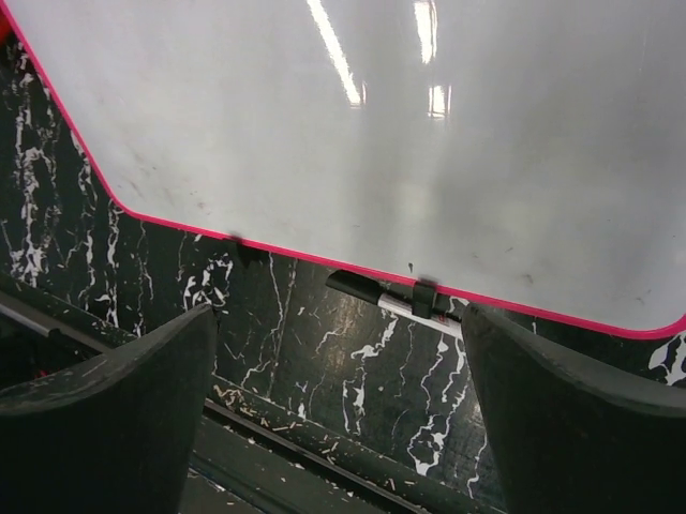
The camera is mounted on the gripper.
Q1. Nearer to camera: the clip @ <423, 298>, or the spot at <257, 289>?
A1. Between the spot at <257, 289> and the clip @ <423, 298>, the nearer to the camera turns out to be the clip @ <423, 298>.

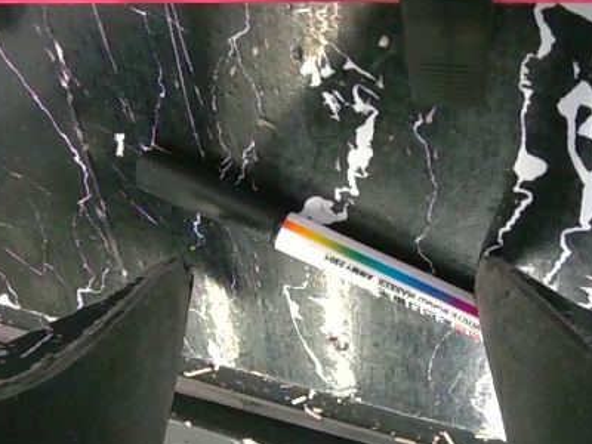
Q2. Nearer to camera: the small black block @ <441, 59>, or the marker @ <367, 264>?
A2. Between the marker @ <367, 264> and the small black block @ <441, 59>, the nearer to the camera turns out to be the small black block.

